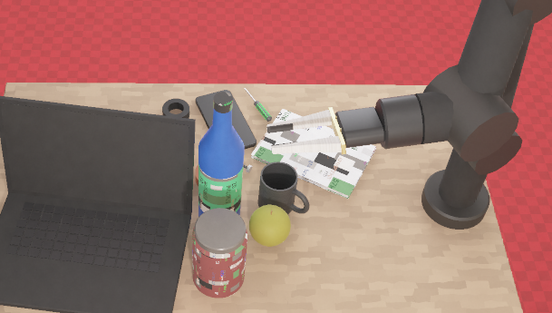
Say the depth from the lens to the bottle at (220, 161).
About 1.33 meters from the camera.
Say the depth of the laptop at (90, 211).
About 1.46 meters from the camera.
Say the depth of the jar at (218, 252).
About 1.28 meters from the camera.
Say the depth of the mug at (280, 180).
About 1.52 meters from the camera.
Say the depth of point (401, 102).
About 1.11 meters from the camera.
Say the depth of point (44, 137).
About 1.39 meters from the camera.
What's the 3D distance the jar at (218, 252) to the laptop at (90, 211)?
Straight line: 0.31 meters.
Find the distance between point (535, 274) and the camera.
Estimated at 2.50 meters.
